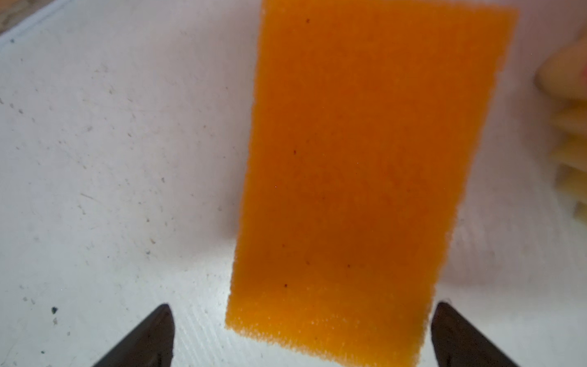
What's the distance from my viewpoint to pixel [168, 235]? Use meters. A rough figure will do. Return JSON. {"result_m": 0.13}
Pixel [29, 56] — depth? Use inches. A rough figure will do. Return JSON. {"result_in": 5}
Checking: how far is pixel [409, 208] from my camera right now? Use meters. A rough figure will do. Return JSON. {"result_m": 0.09}
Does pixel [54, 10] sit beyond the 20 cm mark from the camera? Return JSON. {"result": false}
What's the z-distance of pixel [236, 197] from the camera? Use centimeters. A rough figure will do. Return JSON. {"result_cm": 12}
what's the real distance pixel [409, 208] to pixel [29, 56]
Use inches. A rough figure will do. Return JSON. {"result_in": 7}
